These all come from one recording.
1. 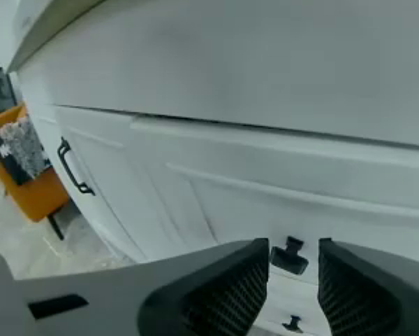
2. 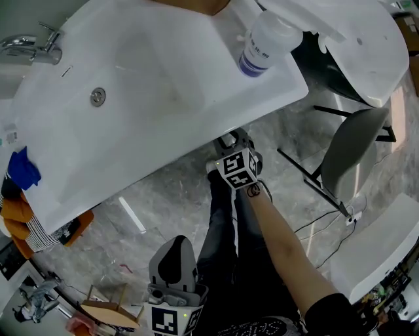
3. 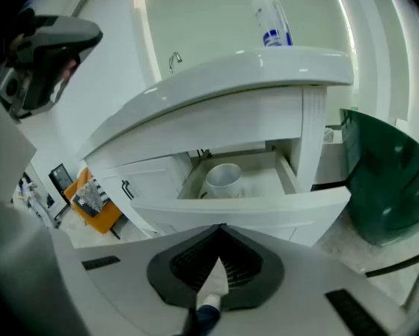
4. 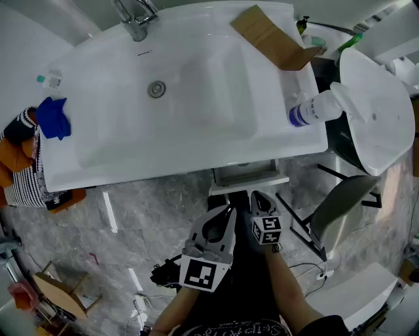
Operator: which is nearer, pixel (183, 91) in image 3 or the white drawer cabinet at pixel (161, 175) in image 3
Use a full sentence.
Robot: Looking at pixel (183, 91) in image 3 and the white drawer cabinet at pixel (161, 175) in image 3, what sits nearer the lens is pixel (183, 91) in image 3.
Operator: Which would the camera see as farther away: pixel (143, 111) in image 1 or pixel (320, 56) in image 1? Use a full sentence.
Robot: Between pixel (143, 111) in image 1 and pixel (320, 56) in image 1, the object deeper in the scene is pixel (143, 111) in image 1.
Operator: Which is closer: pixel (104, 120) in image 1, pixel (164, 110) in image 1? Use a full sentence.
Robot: Weighing pixel (104, 120) in image 1 against pixel (164, 110) in image 1 for camera distance, the nearer is pixel (164, 110) in image 1.
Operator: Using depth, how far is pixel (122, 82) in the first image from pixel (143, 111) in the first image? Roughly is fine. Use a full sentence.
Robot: A string stretched from pixel (122, 82) in the first image to pixel (143, 111) in the first image would measure 3 cm.
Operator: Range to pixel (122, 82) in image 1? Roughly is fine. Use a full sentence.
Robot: Pixel (122, 82) in image 1 appears at a camera distance of 17 cm.
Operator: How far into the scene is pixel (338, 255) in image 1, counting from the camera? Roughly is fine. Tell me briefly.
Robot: The scene depth at pixel (338, 255) in image 1 is 8 cm.
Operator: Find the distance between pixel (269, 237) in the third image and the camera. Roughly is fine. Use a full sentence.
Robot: Along the camera's viewing axis, pixel (269, 237) in the third image is 7 cm out.
